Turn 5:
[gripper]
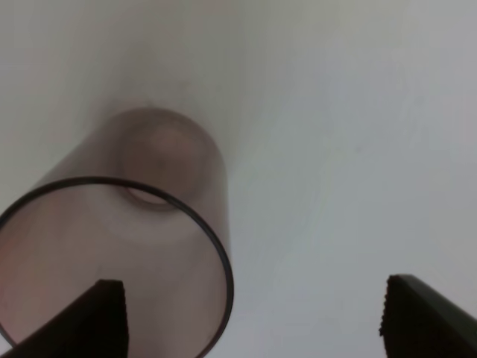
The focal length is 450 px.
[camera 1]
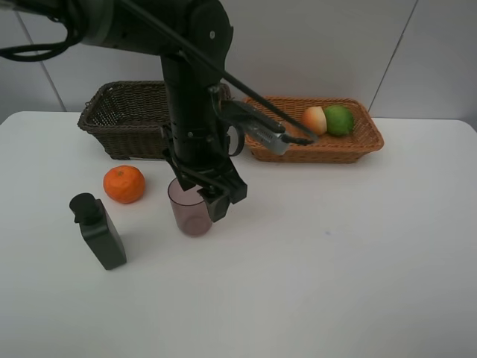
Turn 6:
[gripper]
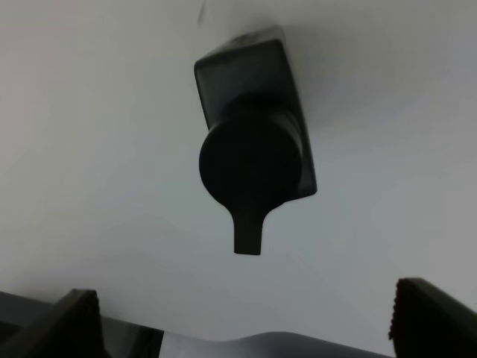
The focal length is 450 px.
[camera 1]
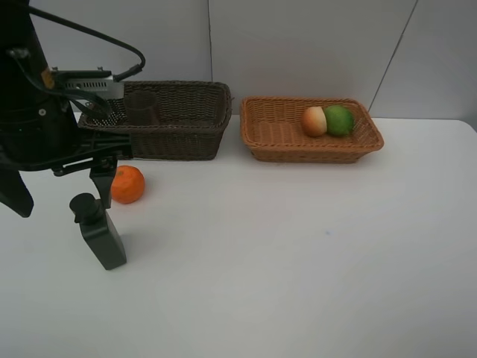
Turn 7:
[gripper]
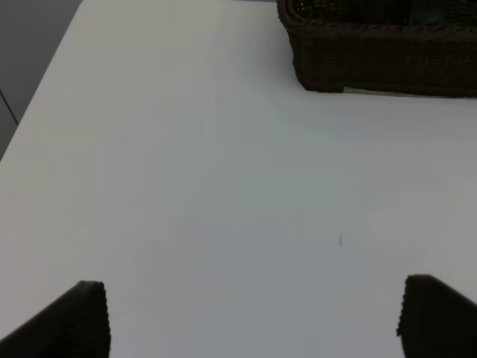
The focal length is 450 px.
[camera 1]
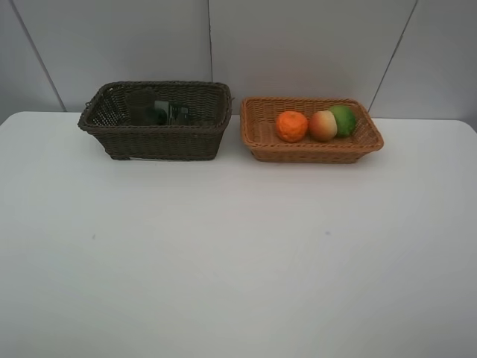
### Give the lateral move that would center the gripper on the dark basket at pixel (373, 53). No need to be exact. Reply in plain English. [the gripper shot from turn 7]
For the dark basket at pixel (373, 53): 13 centimetres to the right.

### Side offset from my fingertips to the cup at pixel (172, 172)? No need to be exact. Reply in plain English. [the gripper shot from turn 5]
Roughly 4 centimetres to the left for the cup at pixel (172, 172).

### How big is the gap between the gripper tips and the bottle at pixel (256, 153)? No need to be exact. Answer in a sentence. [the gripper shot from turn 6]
I'd put it at 4 centimetres.

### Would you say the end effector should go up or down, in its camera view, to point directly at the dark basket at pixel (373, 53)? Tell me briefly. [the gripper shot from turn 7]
Up, in the camera frame.

